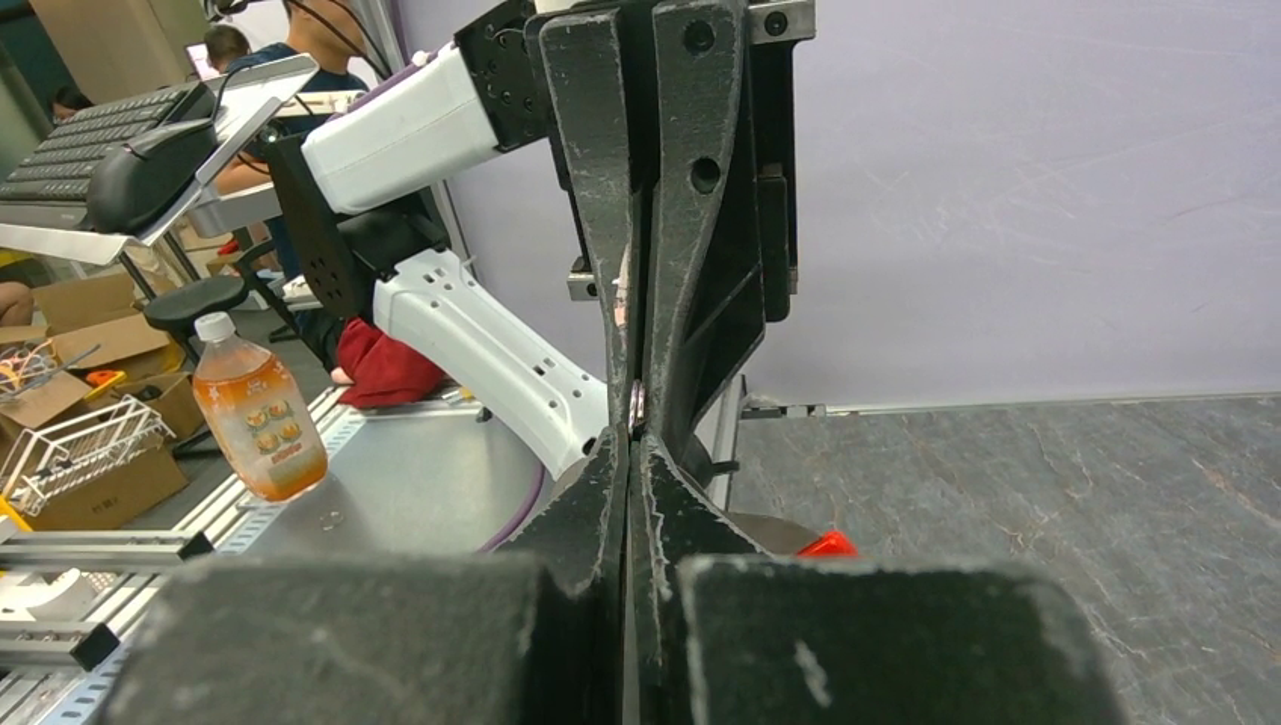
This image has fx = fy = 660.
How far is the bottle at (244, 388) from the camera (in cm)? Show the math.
True size ≈ 19.9 cm
Edges: (207, 314), (296, 492)
Size in the image = √((296 - 207)² + (492 - 314)²) = 199 px
Depth = focal length · true size / size in the image = 660 · 19.9 / 199 = 66.0 cm
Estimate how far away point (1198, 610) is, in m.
0.40
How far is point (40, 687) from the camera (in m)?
0.53
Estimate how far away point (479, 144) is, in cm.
32.5
